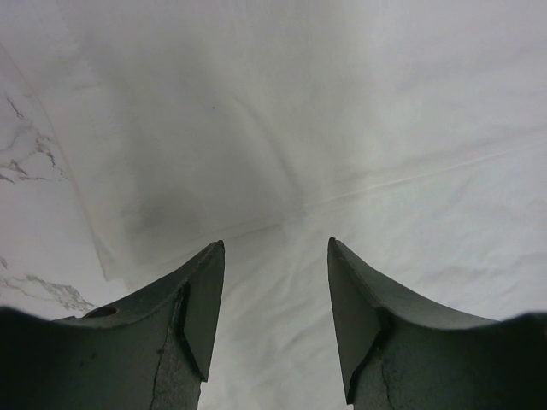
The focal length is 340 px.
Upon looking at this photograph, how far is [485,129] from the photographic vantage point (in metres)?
0.174

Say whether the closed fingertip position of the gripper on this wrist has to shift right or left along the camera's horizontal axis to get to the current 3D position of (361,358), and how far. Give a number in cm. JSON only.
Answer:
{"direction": "right", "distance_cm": 2.4}

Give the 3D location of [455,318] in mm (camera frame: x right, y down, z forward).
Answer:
(36, 23, 68)

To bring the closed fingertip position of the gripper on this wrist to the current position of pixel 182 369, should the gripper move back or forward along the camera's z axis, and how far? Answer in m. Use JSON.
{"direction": "back", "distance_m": 0.065}

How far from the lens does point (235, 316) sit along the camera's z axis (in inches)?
7.20

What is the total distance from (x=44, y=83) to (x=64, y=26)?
23 mm

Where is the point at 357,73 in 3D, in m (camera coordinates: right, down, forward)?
(0.036, -0.060, 0.150)

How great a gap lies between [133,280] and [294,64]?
126 millimetres

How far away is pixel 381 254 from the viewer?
188mm

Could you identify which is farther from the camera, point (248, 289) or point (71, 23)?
point (248, 289)

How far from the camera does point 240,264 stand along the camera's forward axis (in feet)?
0.565

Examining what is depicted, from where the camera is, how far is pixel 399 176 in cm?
17.3

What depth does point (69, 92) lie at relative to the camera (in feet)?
0.428

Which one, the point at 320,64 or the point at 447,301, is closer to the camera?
the point at 320,64

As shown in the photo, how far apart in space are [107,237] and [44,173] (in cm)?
3.7

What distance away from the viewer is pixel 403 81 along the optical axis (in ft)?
0.512

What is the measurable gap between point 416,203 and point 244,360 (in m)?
0.132

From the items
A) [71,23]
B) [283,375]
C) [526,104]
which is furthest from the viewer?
[283,375]

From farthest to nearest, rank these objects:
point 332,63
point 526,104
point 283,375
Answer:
point 283,375 → point 526,104 → point 332,63

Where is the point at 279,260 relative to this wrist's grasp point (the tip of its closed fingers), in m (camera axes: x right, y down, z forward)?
(0.002, 0.010, 0.027)

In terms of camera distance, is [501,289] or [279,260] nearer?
[279,260]

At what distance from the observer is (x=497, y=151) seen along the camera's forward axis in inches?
7.09

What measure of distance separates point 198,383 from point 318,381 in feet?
0.440

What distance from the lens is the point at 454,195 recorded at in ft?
0.604

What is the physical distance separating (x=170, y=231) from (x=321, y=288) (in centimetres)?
8.8

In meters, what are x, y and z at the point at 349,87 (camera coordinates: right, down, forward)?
(0.033, -0.054, 0.152)

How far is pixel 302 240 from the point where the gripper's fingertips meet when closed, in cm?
2.9
